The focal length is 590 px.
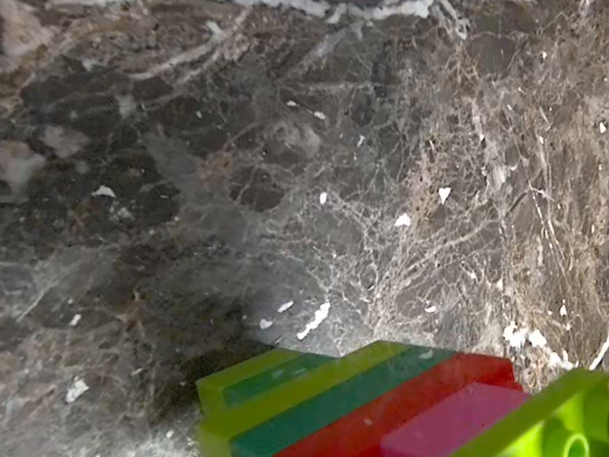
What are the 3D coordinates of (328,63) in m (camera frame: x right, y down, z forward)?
(0.012, -0.059, 0.241)

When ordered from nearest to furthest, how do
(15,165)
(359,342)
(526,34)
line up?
1. (15,165)
2. (359,342)
3. (526,34)

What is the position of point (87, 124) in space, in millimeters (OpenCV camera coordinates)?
(-58, -27, 198)

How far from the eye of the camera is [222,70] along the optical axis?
0.219 metres

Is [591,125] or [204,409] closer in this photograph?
[204,409]

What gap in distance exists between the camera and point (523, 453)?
0.349 ft

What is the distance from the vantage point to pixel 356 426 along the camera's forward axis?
13.9cm

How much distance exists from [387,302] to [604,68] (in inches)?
8.76

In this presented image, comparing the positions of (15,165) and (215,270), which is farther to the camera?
(215,270)

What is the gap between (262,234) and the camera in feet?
0.731

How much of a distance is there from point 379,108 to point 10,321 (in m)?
0.146

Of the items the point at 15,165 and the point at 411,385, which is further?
the point at 15,165

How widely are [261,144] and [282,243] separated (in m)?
0.033

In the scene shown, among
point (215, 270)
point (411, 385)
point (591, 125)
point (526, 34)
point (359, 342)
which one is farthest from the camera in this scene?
point (591, 125)

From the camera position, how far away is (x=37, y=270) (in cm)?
18.9

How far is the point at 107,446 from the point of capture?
0.194 metres

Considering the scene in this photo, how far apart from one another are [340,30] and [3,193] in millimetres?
128

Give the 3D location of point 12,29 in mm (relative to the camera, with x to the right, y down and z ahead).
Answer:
(-73, -49, 190)

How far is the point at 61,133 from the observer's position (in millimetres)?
194

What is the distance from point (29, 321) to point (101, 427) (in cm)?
3.5

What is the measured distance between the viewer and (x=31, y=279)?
7.38 inches

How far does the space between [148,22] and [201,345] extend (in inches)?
3.80

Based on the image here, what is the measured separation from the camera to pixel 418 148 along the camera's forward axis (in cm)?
26.3
